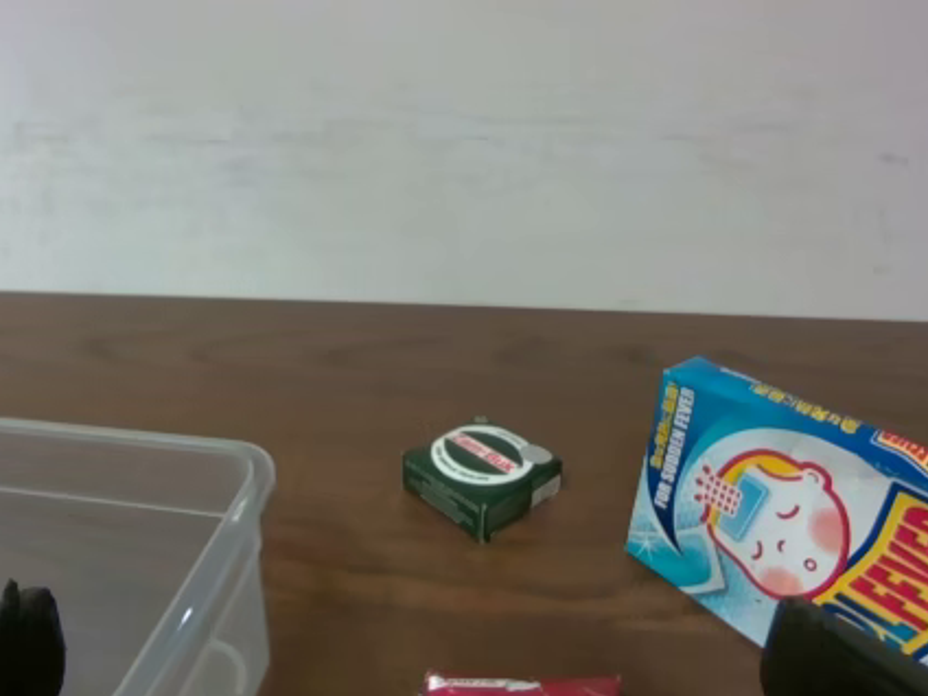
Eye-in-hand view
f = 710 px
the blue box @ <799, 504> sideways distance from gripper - right 14.8 centimetres
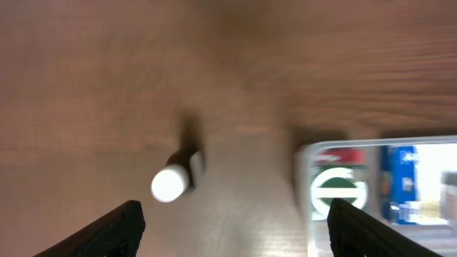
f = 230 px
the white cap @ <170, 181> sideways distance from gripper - left 5.7 centimetres
